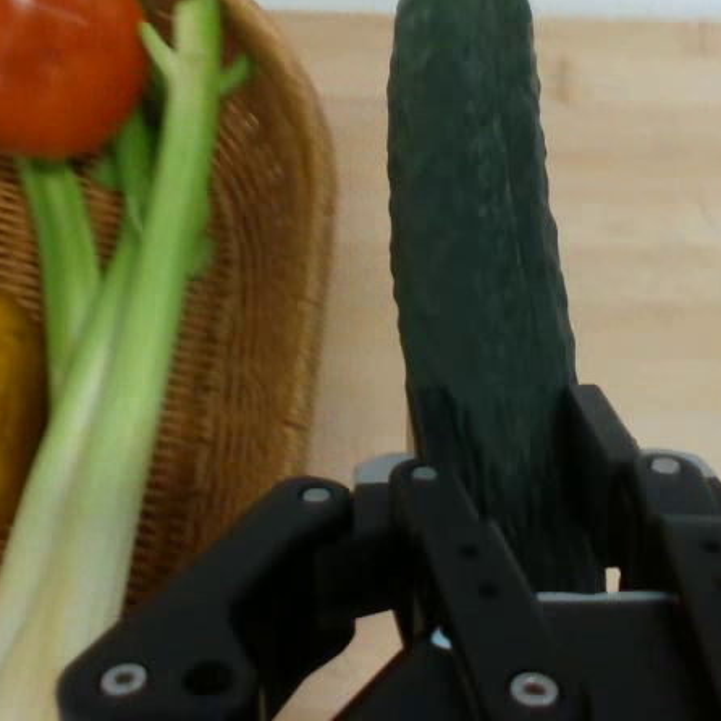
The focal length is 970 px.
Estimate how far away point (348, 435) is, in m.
0.403
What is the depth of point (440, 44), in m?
0.205
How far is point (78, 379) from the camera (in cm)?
37.1
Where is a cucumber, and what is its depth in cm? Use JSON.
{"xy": [487, 340], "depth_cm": 18.5}
